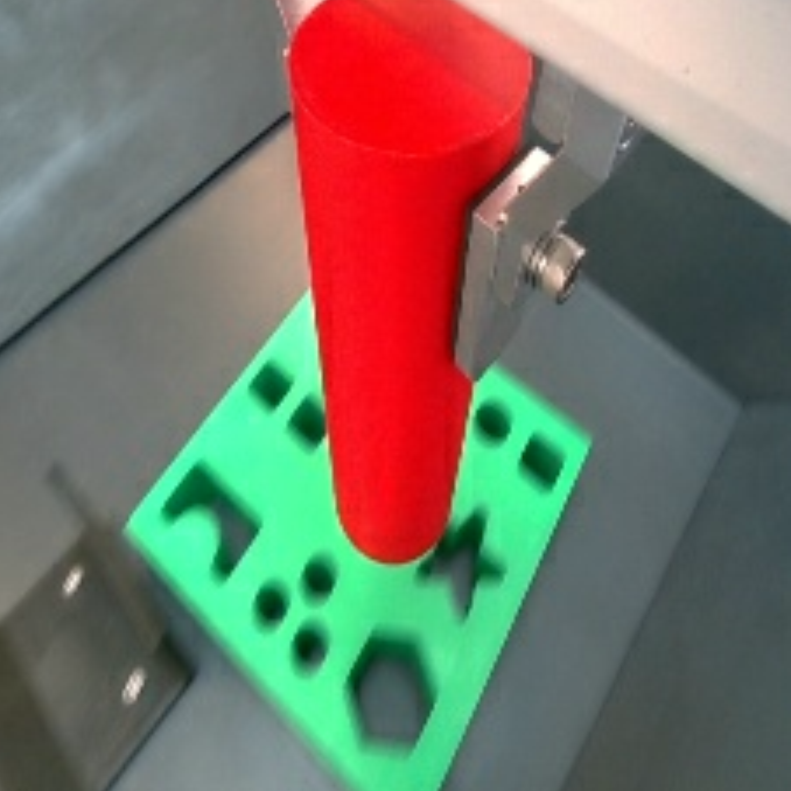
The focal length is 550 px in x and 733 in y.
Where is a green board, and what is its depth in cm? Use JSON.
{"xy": [264, 596], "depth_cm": 35.0}
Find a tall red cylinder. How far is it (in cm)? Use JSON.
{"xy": [407, 103], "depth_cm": 11.0}
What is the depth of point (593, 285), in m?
0.514
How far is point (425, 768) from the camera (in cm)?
30.1
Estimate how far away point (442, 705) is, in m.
0.315
